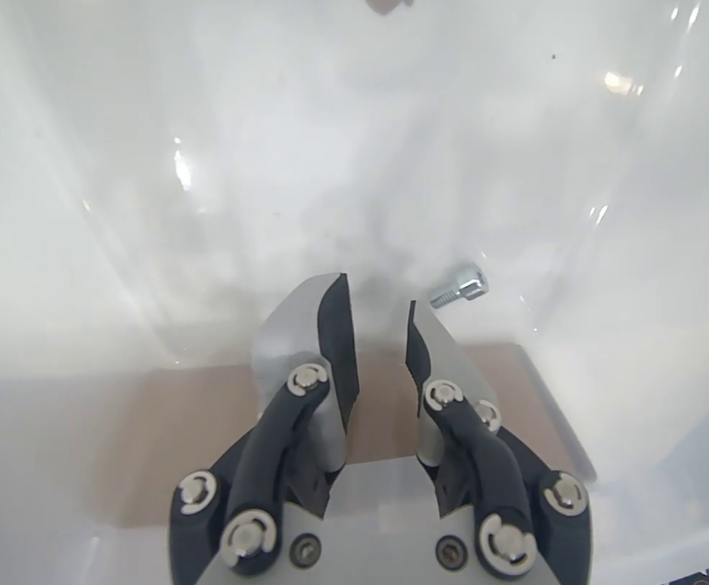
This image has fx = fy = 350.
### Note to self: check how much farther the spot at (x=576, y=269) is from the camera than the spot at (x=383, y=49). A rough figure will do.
6 cm

